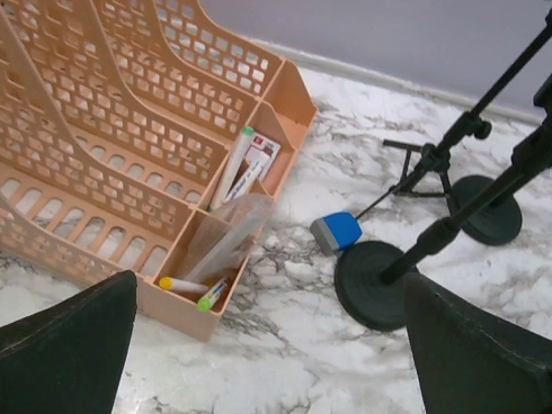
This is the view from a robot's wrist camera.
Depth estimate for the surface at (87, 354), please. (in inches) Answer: Around 4.4 inches.
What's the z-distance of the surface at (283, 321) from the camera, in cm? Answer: 46.2 centimetres, roughly.
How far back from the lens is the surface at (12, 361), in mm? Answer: Its depth is about 83 millimetres.
